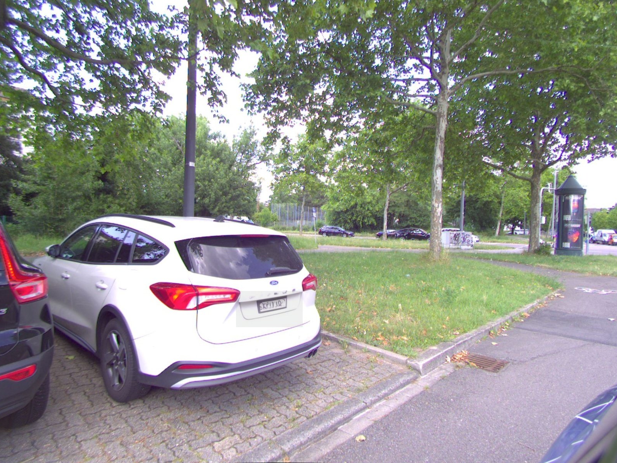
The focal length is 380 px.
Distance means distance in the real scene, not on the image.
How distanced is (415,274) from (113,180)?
19425mm

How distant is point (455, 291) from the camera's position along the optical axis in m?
7.89

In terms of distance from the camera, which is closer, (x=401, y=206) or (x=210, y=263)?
(x=210, y=263)

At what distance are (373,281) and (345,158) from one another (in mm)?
31988

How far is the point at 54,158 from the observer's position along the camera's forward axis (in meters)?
13.1

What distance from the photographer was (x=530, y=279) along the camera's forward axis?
1029cm

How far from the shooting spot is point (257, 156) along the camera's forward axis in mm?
26823

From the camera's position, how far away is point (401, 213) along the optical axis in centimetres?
6761

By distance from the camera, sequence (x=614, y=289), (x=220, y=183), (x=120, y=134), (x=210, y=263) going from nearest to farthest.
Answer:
(x=210, y=263)
(x=614, y=289)
(x=120, y=134)
(x=220, y=183)

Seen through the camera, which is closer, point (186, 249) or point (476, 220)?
point (186, 249)

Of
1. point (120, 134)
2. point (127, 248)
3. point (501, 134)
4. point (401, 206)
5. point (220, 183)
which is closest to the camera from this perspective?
point (127, 248)

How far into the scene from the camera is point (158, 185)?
24905mm

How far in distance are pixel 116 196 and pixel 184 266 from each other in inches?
853

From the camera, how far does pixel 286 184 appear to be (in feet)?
138

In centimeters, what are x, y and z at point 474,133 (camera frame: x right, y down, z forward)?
(912, -522, 2183)

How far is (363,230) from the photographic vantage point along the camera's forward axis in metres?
67.6

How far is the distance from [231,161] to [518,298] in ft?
76.5

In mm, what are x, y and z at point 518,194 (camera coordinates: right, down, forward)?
(28991, -4998, 55514)

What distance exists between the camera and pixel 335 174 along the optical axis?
4143cm

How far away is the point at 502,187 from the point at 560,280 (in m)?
53.2

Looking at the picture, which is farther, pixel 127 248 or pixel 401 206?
pixel 401 206

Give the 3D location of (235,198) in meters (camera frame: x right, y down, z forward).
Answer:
(-5.30, -2.32, 27.44)

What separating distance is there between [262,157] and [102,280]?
24722 mm
